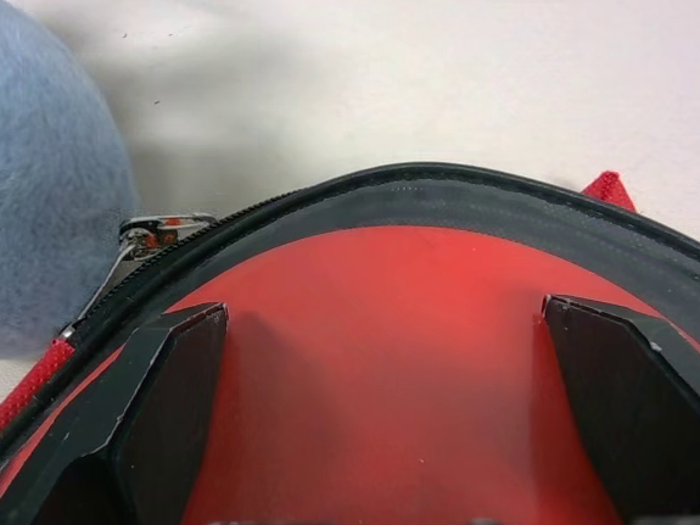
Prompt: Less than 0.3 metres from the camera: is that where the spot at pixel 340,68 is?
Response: Yes

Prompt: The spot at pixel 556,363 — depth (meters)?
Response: About 0.100 metres

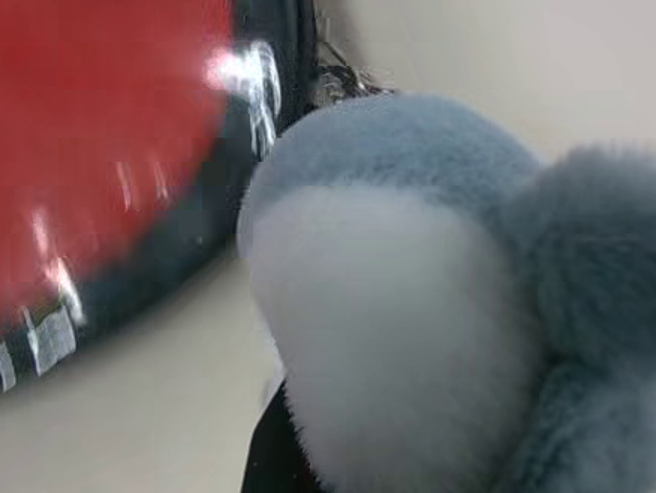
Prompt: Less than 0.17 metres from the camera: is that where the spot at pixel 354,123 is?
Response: Yes

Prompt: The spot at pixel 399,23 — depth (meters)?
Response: About 0.187 metres

